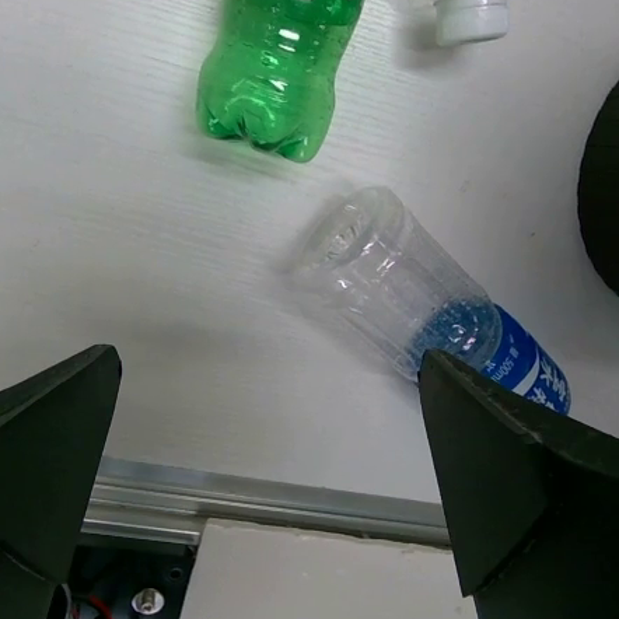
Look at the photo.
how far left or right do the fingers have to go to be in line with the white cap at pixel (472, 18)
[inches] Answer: Roughly 3.4 inches right for the white cap at pixel (472, 18).
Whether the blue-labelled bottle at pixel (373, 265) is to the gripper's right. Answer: Yes
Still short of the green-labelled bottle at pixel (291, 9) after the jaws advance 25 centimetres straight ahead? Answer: No
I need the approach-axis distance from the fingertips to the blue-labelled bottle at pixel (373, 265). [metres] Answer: About 0.110 metres.
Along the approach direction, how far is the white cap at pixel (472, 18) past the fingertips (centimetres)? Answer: Around 16.9 centimetres to go.
